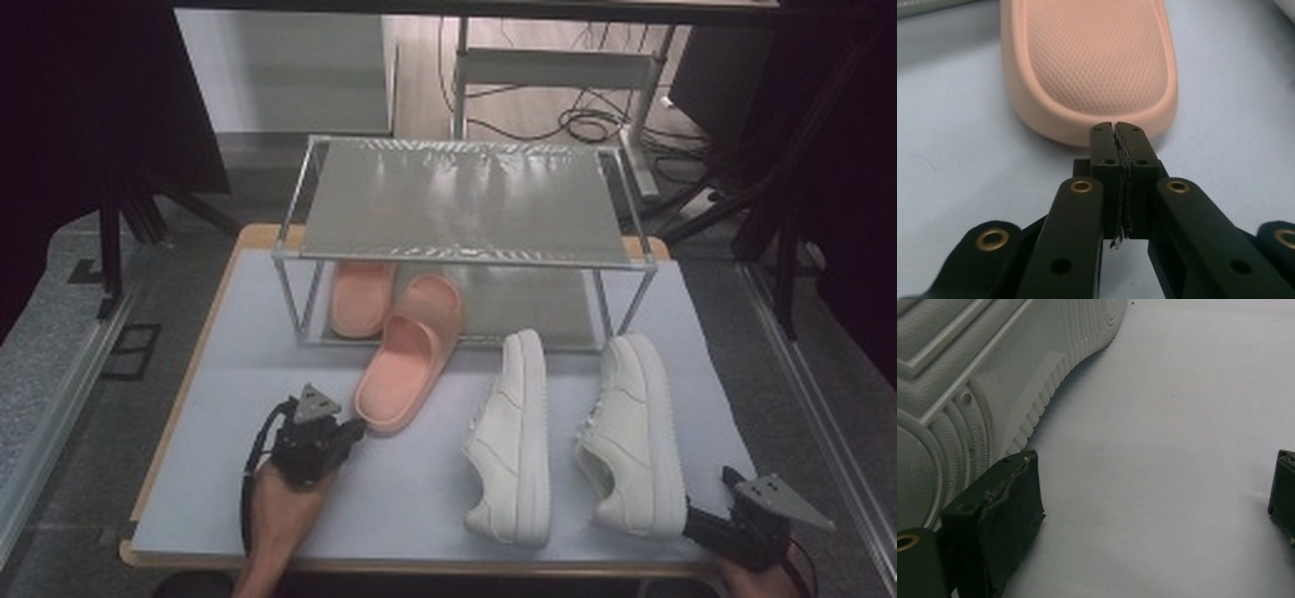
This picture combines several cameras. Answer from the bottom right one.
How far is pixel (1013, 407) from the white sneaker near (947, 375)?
1.2 in
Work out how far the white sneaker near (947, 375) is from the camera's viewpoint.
3.1 in
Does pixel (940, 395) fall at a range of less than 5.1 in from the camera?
yes
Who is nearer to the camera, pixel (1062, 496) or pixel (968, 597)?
pixel (968, 597)
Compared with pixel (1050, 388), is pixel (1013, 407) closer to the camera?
yes
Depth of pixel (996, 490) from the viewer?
2.7 in
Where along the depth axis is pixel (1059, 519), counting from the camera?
4.2 in
